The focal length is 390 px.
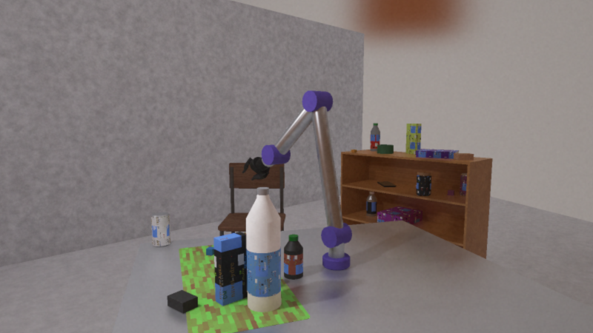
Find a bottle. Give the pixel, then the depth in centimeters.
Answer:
(293,258), 118.2 centimeters

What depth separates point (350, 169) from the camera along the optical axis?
238.8 centimetres

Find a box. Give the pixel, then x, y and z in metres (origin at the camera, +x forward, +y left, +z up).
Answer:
[182,301], at (0.992, 0.285, -0.340)

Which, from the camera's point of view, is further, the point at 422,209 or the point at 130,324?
the point at 422,209

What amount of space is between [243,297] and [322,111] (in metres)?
0.62

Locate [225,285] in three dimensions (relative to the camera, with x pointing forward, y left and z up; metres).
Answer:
(1.025, 0.184, -0.310)

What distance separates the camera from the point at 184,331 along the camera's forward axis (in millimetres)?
909

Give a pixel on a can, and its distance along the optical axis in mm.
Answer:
(161, 229), 1495 mm

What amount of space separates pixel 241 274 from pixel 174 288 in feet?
0.75

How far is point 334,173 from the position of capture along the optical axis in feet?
4.18

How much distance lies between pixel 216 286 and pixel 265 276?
152 millimetres

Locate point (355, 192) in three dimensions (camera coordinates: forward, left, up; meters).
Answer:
(2.444, -0.371, -0.160)

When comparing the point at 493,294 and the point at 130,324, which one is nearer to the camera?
the point at 130,324

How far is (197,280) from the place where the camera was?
3.916ft

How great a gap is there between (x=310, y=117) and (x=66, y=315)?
210.7 cm

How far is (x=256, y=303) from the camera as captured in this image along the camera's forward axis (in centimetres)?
99.1

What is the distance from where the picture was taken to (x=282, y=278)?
119.7 centimetres

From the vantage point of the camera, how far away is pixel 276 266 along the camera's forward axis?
3.262 ft

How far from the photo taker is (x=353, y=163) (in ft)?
7.90
